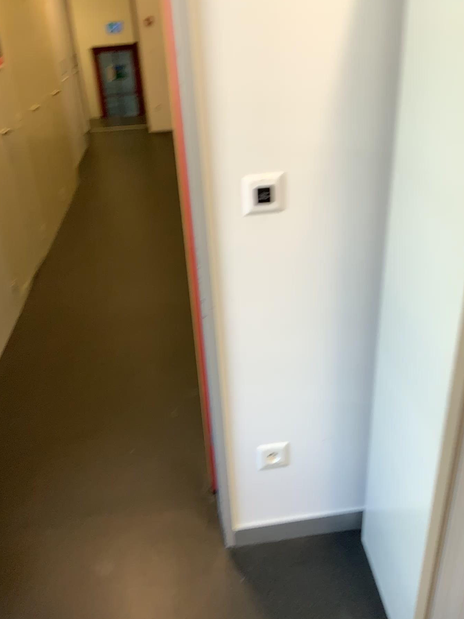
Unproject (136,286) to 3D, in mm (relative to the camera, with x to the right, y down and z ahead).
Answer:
(-618, -149, 3585)

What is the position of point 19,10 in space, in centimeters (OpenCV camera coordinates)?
(-152, -214, 394)

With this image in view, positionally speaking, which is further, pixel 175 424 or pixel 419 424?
pixel 175 424

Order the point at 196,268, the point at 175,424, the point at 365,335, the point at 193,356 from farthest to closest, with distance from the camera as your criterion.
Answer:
the point at 193,356, the point at 175,424, the point at 365,335, the point at 196,268

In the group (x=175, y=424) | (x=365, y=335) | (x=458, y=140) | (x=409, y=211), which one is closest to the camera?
(x=458, y=140)

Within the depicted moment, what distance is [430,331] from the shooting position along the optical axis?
3.48 ft

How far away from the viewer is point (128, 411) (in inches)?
96.1

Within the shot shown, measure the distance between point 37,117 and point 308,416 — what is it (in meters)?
3.67

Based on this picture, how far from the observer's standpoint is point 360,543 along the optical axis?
5.76 ft

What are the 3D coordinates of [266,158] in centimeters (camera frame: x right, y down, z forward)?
(8, -34, 125)

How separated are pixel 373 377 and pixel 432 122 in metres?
0.75

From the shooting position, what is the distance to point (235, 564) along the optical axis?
1.73m

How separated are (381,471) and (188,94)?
1.07 metres

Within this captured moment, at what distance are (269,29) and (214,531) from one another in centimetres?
149

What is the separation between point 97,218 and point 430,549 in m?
4.19

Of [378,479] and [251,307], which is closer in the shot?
[251,307]

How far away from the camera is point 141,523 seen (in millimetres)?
1893

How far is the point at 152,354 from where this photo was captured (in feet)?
9.34

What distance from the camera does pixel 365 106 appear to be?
1220mm

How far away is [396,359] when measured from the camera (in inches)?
50.7

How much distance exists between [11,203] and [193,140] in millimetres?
2512

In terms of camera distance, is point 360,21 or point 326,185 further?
point 326,185

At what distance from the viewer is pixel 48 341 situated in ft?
9.92
